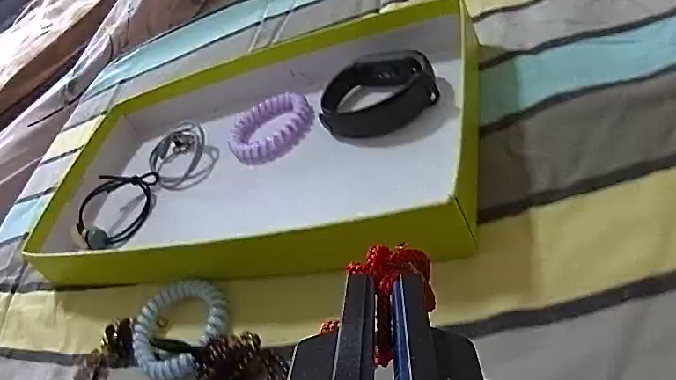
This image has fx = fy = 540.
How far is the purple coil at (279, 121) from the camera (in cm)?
31.8
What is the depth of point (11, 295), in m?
0.315
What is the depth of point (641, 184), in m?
0.196
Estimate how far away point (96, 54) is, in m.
0.742
